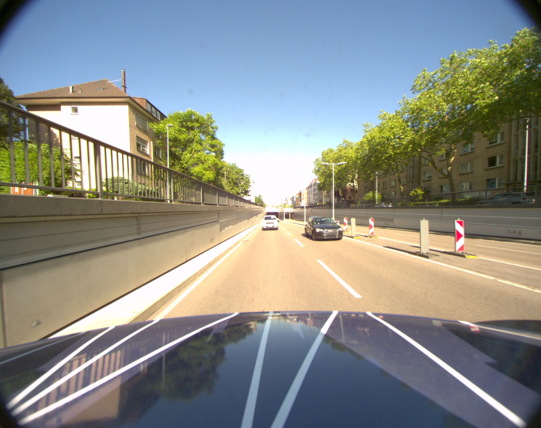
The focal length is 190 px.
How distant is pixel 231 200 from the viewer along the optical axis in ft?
46.3

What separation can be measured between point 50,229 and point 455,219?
2069 cm

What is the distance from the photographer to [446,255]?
7218 millimetres

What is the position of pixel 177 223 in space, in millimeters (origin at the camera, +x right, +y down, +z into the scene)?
(-2708, 214, 5464)

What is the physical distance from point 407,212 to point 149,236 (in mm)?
22882

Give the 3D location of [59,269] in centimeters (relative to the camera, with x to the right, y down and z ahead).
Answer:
(-271, 68, 243)

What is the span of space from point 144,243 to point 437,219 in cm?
2067

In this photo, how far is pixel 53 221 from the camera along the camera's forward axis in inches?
89.4

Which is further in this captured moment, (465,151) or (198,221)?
(465,151)

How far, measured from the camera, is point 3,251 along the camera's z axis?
1.91m

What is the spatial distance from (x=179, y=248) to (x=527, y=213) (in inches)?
688

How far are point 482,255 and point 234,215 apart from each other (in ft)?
42.5

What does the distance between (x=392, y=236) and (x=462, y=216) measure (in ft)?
16.8

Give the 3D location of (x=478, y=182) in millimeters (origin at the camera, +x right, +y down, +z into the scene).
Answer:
(27868, -4537, 25614)

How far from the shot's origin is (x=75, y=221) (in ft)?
8.22

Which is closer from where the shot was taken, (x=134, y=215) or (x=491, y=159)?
(x=134, y=215)

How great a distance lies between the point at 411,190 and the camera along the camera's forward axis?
37.6 meters

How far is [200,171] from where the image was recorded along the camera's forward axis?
2435 centimetres

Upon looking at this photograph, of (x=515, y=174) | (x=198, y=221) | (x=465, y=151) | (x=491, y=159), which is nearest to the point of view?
(x=198, y=221)

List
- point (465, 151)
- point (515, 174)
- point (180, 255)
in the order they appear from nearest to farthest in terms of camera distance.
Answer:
point (180, 255)
point (515, 174)
point (465, 151)

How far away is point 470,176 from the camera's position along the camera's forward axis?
26.6 meters

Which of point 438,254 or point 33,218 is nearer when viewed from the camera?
point 33,218

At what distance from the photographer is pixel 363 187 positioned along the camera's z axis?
5765 centimetres
